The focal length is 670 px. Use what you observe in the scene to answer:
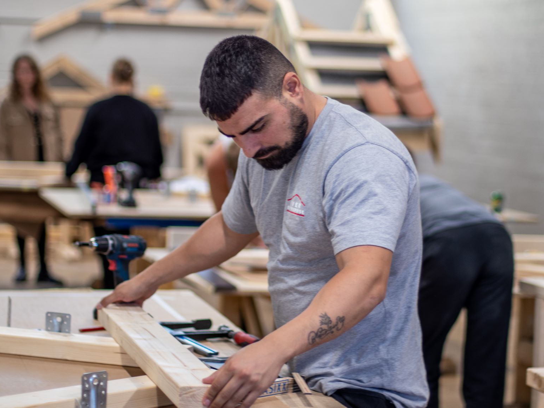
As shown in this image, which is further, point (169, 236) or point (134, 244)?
point (169, 236)

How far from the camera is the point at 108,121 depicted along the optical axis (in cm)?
483

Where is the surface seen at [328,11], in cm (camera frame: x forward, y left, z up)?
(972, -82, 281)

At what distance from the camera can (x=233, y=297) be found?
3.27m

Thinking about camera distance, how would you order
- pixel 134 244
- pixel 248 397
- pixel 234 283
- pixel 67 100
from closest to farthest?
1. pixel 248 397
2. pixel 134 244
3. pixel 234 283
4. pixel 67 100

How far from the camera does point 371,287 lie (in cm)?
133

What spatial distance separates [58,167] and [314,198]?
5075mm

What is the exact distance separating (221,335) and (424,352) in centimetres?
110

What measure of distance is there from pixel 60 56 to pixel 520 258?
7069 mm

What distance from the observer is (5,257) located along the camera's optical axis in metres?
7.30

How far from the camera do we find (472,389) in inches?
108

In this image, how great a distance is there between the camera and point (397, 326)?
60.6 inches

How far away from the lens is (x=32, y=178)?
580 centimetres

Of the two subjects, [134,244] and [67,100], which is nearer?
[134,244]

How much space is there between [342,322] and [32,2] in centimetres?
880

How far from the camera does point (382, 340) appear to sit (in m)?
1.52

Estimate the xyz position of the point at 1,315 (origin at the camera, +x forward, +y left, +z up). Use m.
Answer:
(2.15, 0.86, -0.36)

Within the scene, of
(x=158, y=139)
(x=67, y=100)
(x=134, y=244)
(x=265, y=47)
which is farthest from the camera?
(x=67, y=100)

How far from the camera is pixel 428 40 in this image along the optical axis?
7948 mm

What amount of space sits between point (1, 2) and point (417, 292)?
8692 mm

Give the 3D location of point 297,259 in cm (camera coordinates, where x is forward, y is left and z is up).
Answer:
(158, -6, -13)

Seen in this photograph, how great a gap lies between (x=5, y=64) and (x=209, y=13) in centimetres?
278

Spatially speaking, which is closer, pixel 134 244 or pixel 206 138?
pixel 134 244
